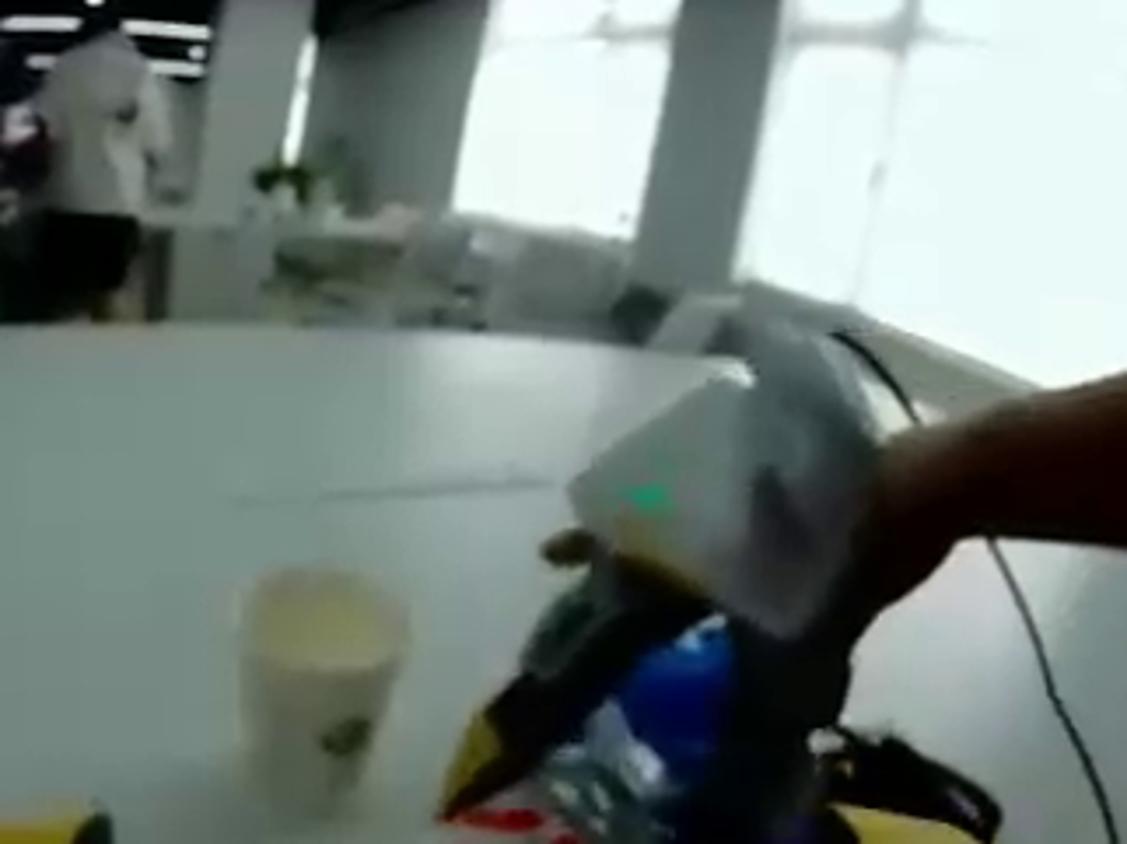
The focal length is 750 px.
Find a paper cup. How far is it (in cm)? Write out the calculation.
Pixel: (327, 632)
Edges: (325, 569), (325, 807)
Apparent span = 807 - 569 = 238 px
Physical span ≈ 9.8 cm
Distance = focal length * physical span / apparent span = 750 * 9.8 / 238 = 30.9 cm
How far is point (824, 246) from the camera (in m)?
2.502
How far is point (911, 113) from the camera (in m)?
2.049
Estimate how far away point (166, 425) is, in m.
0.653
